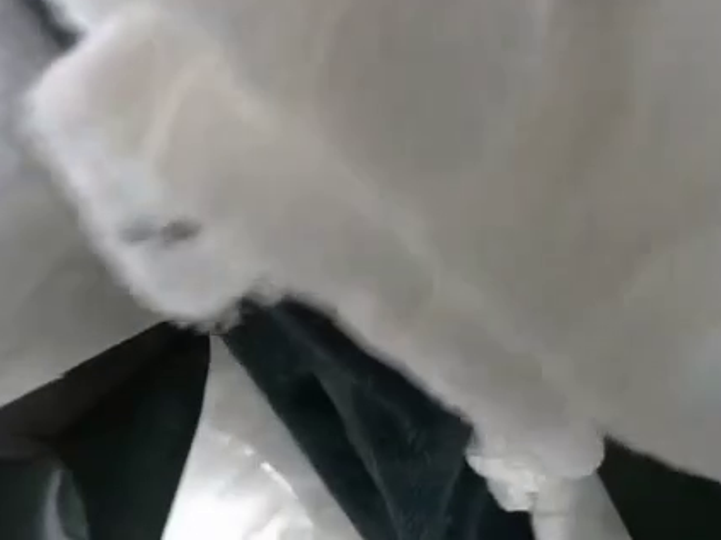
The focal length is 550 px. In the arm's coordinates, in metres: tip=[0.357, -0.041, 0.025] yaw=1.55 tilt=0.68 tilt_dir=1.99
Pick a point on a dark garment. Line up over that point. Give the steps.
Dark garment: pixel (382, 440)
Spot straight below the gripper: (369, 331)
Error right in the picture ≈ 0.006 m
Error up in the picture ≈ -0.025 m
Picture right, in the arm's axes = (cos(yaw), sin(yaw)) = (cos(1.55), sin(1.55)) = (0.021, 1.000)
Picture up, in the arm's axes = (-sin(yaw), cos(yaw)) = (-1.000, 0.021)
Move = error right * picture right + error up * picture up = 0.006 * (0.021, 1.000) + (-0.025) * (-1.000, 0.021) = (0.025, 0.005) m
New position = tip + move = (0.357, -0.041) + (0.025, 0.005) = (0.382, -0.036) m
Distance to move = sqrt(0.025^2 + 0.005^2) = 0.025 m
Lined up already (within 0.02 m)? 0.025 >= 0.02, so no
